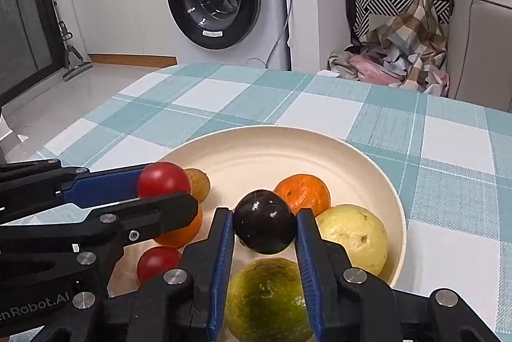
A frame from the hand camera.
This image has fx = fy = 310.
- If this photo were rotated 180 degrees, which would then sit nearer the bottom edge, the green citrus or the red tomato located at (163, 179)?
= the red tomato
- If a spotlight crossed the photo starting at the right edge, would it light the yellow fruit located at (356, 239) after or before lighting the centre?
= before
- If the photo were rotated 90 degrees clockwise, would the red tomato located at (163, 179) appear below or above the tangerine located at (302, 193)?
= above
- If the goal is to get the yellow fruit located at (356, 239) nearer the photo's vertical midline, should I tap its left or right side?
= right
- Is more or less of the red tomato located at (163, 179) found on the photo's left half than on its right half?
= more
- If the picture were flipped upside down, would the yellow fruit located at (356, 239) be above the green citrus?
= no
